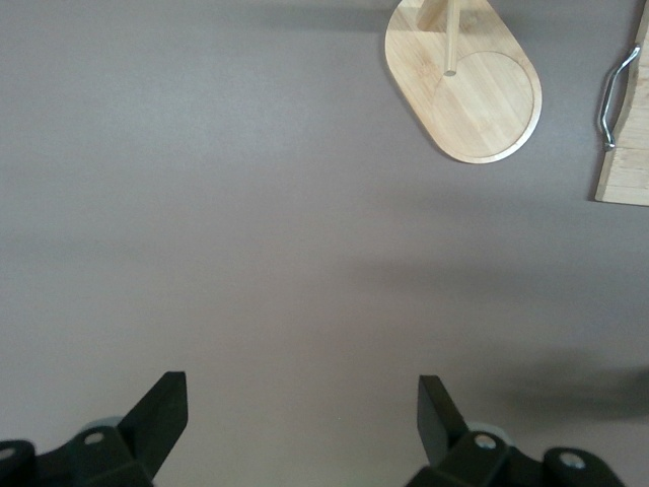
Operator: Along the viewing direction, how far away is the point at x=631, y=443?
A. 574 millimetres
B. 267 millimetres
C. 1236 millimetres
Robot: A
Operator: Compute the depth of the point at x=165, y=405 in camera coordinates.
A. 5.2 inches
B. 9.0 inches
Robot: A
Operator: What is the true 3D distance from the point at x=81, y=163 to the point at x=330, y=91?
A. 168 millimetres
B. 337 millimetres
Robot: B
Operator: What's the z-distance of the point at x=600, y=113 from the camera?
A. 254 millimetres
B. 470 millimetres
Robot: B
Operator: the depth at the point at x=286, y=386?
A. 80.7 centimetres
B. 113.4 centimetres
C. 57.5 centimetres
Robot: C
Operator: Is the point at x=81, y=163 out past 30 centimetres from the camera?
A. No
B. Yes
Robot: B
